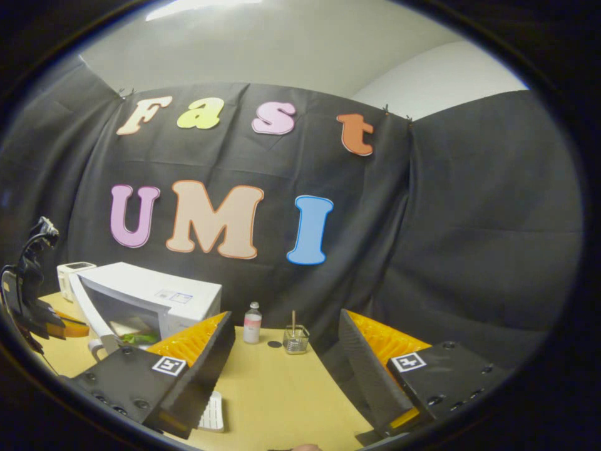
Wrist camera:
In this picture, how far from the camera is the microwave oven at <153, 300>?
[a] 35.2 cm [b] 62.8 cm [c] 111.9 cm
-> [a]
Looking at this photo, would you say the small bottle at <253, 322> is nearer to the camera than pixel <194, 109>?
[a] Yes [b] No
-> [a]
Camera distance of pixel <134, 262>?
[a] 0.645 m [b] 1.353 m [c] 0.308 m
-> [a]
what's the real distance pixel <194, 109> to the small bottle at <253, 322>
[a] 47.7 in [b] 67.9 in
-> [a]
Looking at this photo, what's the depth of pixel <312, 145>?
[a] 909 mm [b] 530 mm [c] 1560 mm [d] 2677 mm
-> [a]
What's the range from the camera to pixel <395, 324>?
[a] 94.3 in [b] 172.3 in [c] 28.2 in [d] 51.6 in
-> [c]
